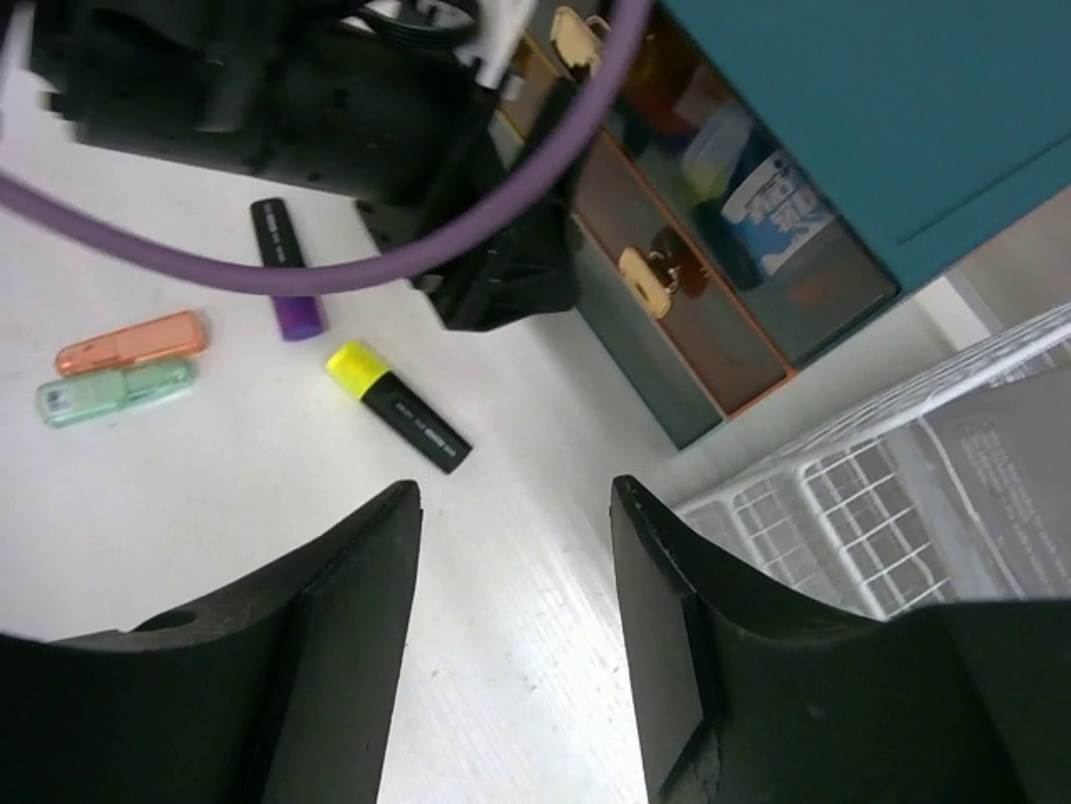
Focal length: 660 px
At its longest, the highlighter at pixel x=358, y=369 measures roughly 104mm.
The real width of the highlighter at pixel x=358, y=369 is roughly 25mm.
